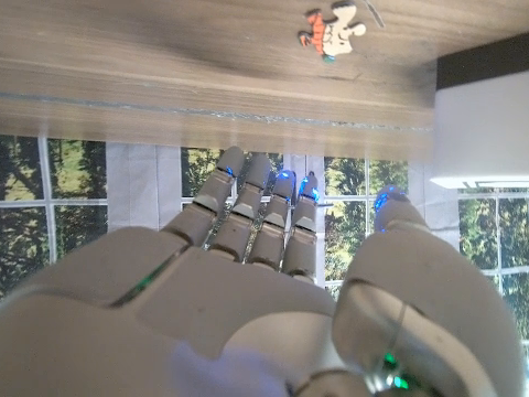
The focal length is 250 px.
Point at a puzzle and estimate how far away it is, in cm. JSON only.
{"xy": [332, 32], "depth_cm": 15.6}
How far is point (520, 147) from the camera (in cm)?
15.1
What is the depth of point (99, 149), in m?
0.527
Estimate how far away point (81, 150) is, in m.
0.523
